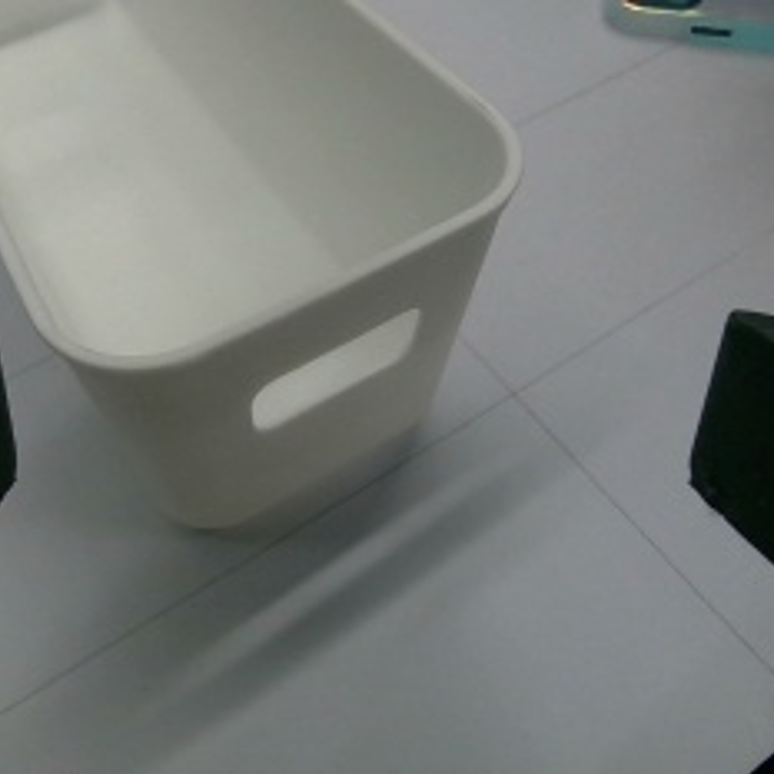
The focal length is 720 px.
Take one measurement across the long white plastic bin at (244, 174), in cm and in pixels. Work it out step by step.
True span ≈ 9.6 cm
Edge pixels: (16, 285), (452, 79)
Apparent span = √((452 − 16)² + (285 − 79)²) = 482 px
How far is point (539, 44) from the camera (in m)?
0.306
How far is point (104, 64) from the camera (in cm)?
30.8
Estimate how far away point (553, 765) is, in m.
0.168
